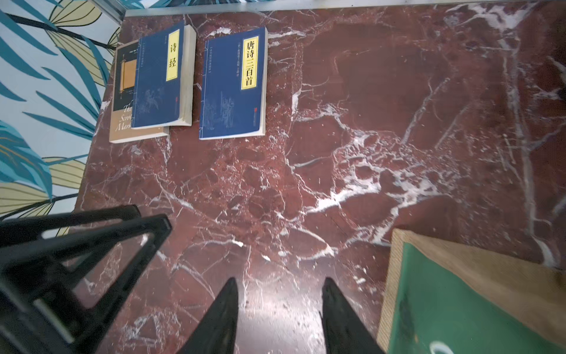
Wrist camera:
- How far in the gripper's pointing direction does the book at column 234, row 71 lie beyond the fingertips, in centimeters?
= 34.4
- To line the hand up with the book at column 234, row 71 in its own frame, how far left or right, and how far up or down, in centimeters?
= 8.3 to the left, then 8.1 up
